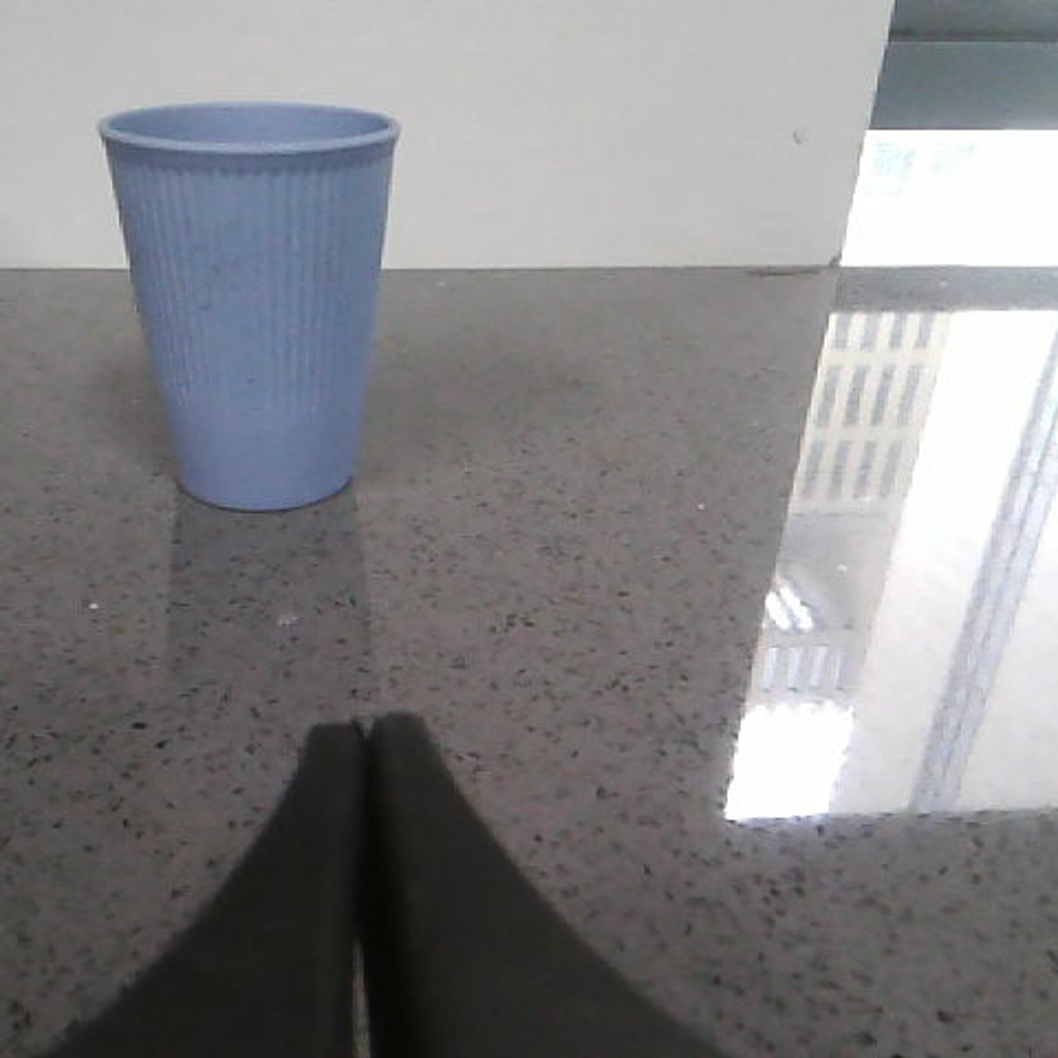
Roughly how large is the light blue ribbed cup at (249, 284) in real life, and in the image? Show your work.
Real size: about 12.3 cm
Edge pixels: (249, 104), (249, 508)
Apparent size = 508 - 104 = 404 px
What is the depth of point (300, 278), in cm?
28.3
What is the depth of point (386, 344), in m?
0.46
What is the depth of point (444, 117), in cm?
53.8
